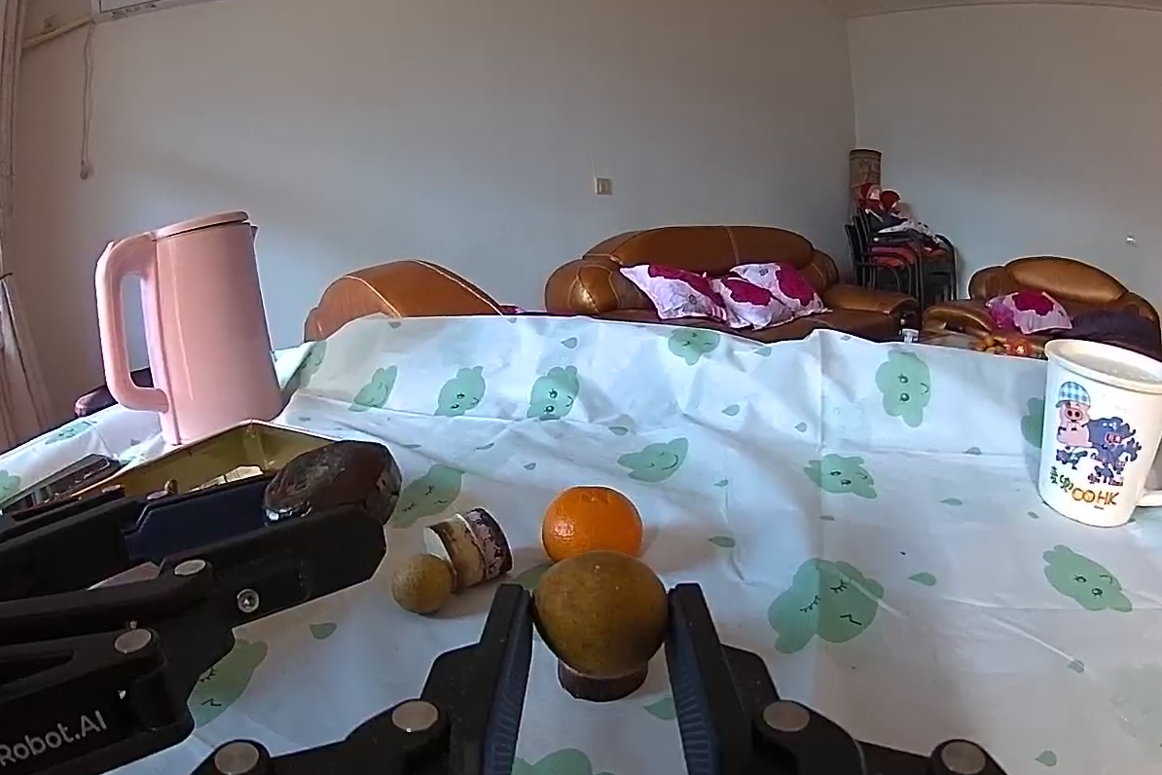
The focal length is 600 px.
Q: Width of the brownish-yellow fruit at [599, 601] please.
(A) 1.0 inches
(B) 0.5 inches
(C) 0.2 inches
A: (A) 1.0 inches
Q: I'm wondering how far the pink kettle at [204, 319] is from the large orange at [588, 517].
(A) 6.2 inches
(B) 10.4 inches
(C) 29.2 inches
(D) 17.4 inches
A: (D) 17.4 inches
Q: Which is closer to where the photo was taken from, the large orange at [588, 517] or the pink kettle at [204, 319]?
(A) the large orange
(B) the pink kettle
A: (A) the large orange
